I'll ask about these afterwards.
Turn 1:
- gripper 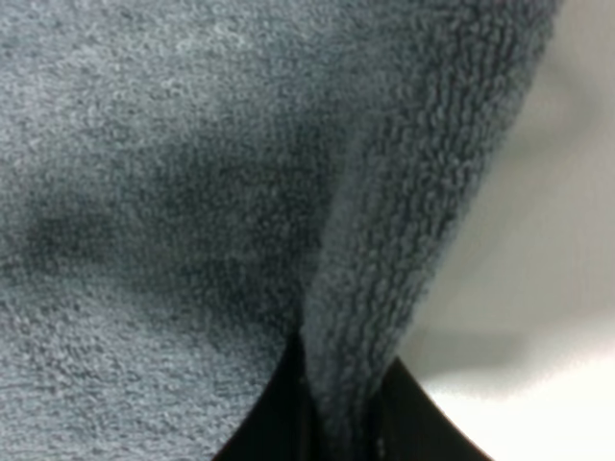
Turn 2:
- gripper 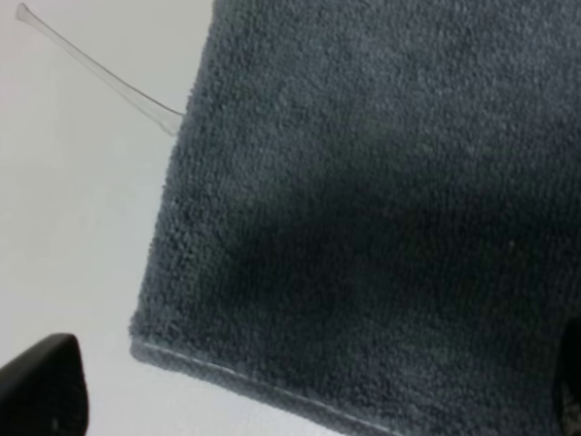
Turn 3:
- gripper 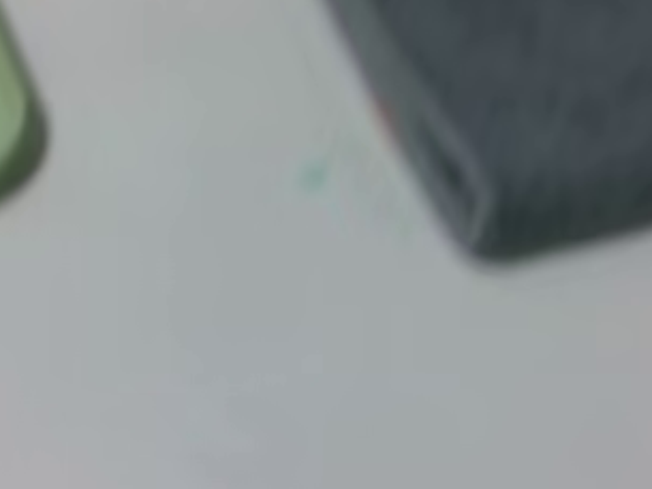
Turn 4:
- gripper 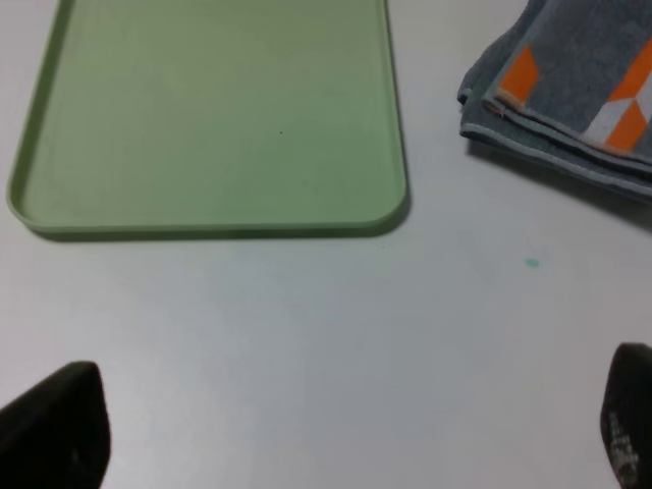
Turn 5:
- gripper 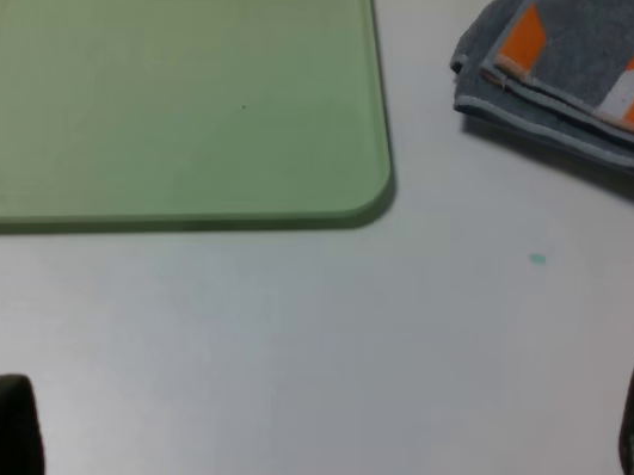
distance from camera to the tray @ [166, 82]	45.1 centimeters
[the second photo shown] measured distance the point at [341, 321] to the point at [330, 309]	0.4 centimeters
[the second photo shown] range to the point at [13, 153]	21.8 centimeters
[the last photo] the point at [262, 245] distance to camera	39.8 centimeters
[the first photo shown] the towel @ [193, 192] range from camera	11.4 centimeters
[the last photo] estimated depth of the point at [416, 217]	41.2 centimeters
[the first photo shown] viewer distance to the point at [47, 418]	12.3 centimeters
